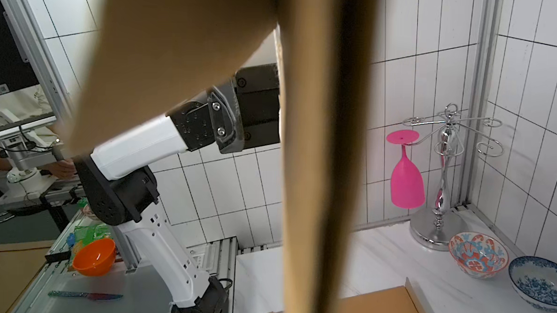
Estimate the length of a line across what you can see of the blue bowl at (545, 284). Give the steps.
Real size: about 10.9 cm
Edges: (532, 306), (554, 262)
Size in pixels = sqrt((554 - 532)^2 + (306 - 262)^2) = 49 px
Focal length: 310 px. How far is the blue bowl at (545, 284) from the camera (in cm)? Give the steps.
Distance = focal length * real size / size in pixels = 310 * 10.9 / 49 = 69.0 cm
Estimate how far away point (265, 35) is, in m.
0.117
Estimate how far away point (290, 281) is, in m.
0.093
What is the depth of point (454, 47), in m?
0.800
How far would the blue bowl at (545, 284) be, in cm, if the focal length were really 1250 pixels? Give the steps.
Distance = focal length * real size / size in pixels = 1250 * 10.9 / 49 = 278.1 cm
